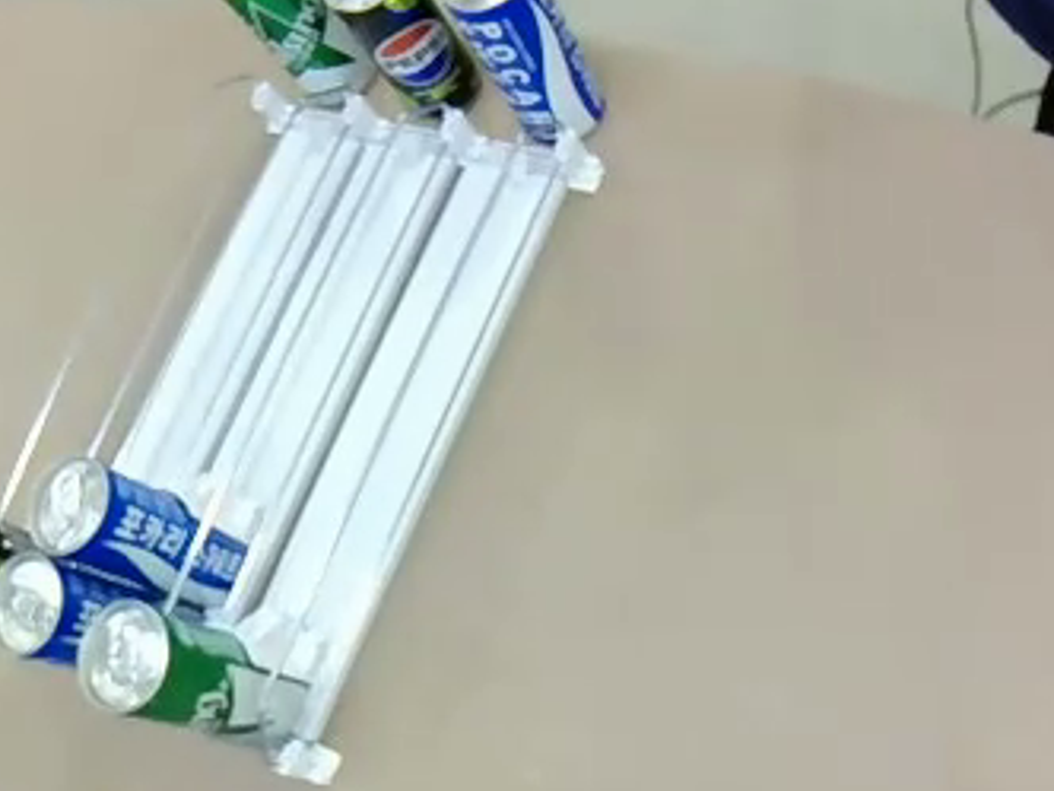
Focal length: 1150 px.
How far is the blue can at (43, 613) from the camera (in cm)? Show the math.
Physical size ≈ 4.5 cm
Opposite edges: (25, 656), (62, 571)
Size in pixels = √((62 − 25)² + (656 − 571)²) = 93 px
Distance = focal length × physical size / size in pixels = 1150 × 4.5 / 93 = 55.6 cm
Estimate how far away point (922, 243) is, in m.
0.533
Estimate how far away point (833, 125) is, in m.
0.568
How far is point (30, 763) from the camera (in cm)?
70.6
